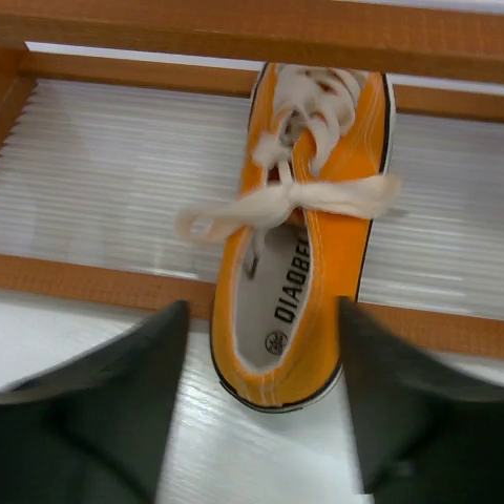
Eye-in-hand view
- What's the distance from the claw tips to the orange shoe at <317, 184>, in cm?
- Around 6.1 cm
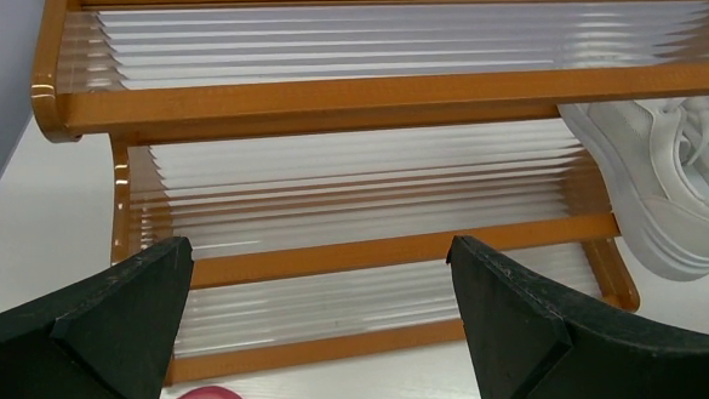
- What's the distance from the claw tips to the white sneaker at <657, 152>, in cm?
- Around 31.5 cm
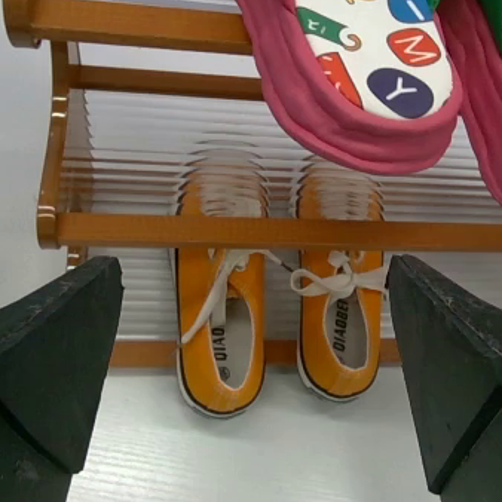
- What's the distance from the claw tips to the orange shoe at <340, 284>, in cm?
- Around 30.9 cm
